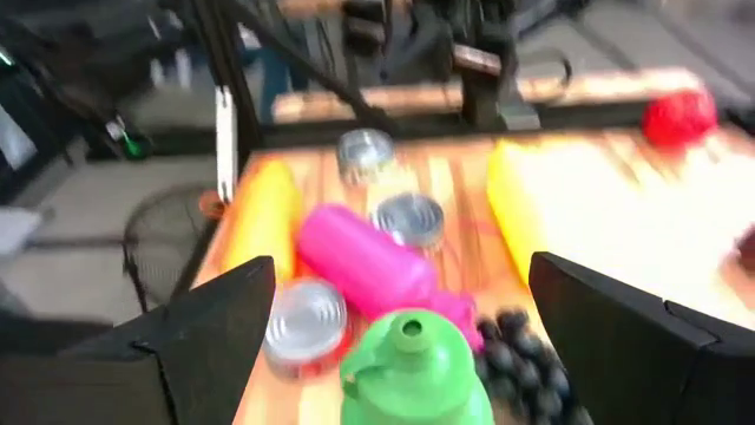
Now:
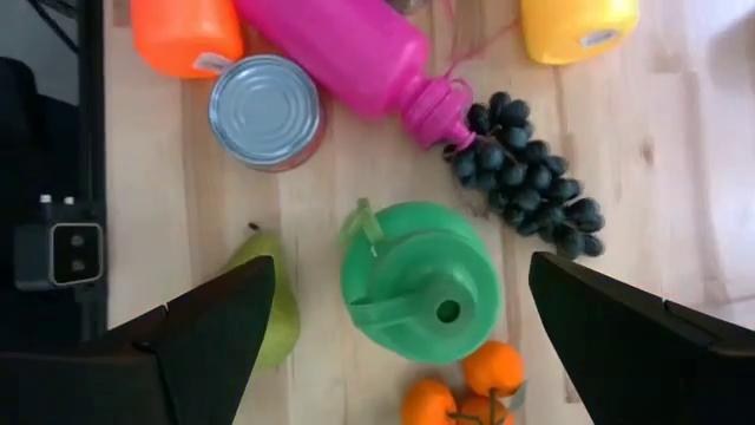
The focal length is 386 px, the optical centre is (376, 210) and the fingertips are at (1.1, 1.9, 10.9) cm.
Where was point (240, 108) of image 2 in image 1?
[283, 319]
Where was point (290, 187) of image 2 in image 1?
[313, 394]
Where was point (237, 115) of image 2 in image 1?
[280, 325]
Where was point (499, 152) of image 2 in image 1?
[507, 351]
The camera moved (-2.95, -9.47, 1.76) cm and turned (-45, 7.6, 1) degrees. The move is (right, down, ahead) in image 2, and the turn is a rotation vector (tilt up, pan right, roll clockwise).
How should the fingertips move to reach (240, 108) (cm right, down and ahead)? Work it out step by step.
In image 1: (283, 319)
Lens distortion: small
With the camera's turn undone = (283, 319) rotated by (45, -7.6, -1) degrees = (210, -6)
Parallax in y = -6 - 108 = -114 px
Pixels from centre = -6 - 210 = -216 px
Depth = (focal length · move down - pixels from centre · move ahead) / parallax = (386 · (-9.47) - (-216) · 1.76) / (-114) = (-3655.42 - (-380.16)) / (-114) = -3275.26 / (-114) = 28.7 cm
Right of the camera = (x - centre x) · depth / focal length = (240 - 376) · 28.7 / 386 = -10.1 cm
Down from the camera = (y - centre y) · depth / focal length = (108 - 210) · 28.7 / 386 = -7.6 cm
Offset = (right, down, depth) - fingertips = (-10.1, -7.6, 28.7) - (1.1, 1.9, 10.9) = (-11.2, -9.5, 17.8) cm
Would closing now pinch that exact spot? no
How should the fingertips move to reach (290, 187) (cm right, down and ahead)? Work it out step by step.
In image 1: (313, 394)
Lens distortion: small
With the camera's turn undone = (313, 394) rotated by (45, -7.6, -1) degrees = (261, 75)
Parallax in y = 75 - 187 = -112 px
Pixels from centre = 75 - 210 = -135 px
Depth = (focal length · move down - pixels from centre · move ahead) / parallax = (386 · (-9.47) - (-135) · 1.76) / (-112) = (-3655.42 - (-237.6)) / (-112) = -3417.82 / (-112) = 30.5 cm
Right of the camera = (x - centre x) · depth / focal length = (290 - 376) · 30.5 / 386 = -6.8 cm
Down from the camera = (y - centre y) · depth / focal length = (187 - 210) · 30.5 / 386 = -1.8 cm
Offset = (right, down, depth) - fingertips = (-6.8, -1.8, 30.5) - (1.1, 1.9, 10.9) = (-7.9, -3.7, 19.6) cm
Would closing now pinch that exact spot? no
